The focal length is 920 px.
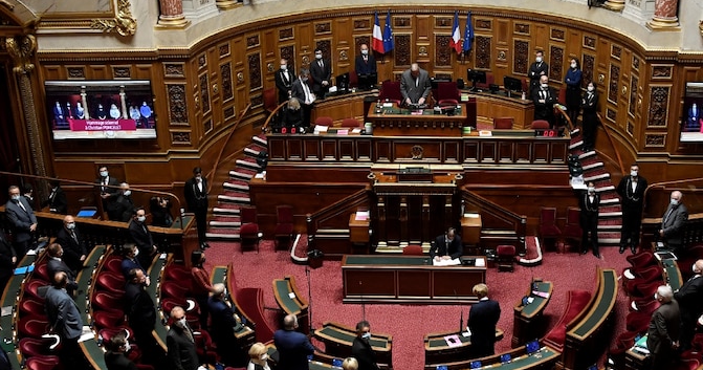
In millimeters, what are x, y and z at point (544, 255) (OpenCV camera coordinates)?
(3929, 1431, 18485)

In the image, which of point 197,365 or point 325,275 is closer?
point 197,365

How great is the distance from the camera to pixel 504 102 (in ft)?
75.4

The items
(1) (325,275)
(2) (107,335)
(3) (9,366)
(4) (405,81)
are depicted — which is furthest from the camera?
(4) (405,81)

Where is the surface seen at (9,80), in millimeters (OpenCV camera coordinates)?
(-7079, -2178, 19860)

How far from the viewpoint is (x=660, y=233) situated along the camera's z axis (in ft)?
53.8

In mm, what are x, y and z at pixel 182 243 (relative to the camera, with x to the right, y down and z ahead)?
(-3187, 1119, 17811)

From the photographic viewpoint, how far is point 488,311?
1335 centimetres

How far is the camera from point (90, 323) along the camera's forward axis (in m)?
14.2

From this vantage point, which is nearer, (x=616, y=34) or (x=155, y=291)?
(x=155, y=291)

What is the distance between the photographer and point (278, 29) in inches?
912

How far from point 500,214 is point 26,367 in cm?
972

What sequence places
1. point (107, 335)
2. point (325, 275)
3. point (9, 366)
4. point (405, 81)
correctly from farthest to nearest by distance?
point (405, 81) → point (325, 275) → point (107, 335) → point (9, 366)

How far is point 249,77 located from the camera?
74.3ft

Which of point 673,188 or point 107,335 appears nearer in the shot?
point 107,335

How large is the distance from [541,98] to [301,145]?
18.4ft

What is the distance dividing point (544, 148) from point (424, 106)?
311 cm

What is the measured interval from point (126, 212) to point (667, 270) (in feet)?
33.3

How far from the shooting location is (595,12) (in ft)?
72.0

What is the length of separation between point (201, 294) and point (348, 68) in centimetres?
1059

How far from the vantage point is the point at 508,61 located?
24115 millimetres

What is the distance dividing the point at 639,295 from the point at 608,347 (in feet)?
5.02

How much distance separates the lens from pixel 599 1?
22.3 meters
